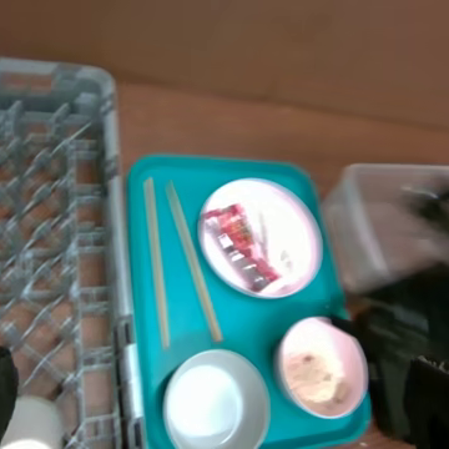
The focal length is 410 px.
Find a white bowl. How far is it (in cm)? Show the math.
Position in the image: (312, 332)
Opposite edges: (298, 404), (347, 333)
Apparent span = √((347 − 298)² + (404 − 333)²) = 86 px
Actual span ≈ 11.3 cm
Depth = focal length × actual span / apparent span = 410 × 11.3 / 86 = 53.9 cm
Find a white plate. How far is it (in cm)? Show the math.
Position in the image: (278, 213)
Opposite edges: (215, 193), (306, 284)
Apparent span = √((306 − 215)² + (284 − 193)²) = 129 px
Actual span ≈ 18.5 cm
Depth = focal length × actual span / apparent span = 410 × 18.5 / 129 = 58.8 cm
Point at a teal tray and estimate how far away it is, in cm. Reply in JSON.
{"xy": [256, 319], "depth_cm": 54.9}
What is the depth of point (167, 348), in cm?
49.7
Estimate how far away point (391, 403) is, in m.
0.528
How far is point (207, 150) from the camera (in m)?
0.649
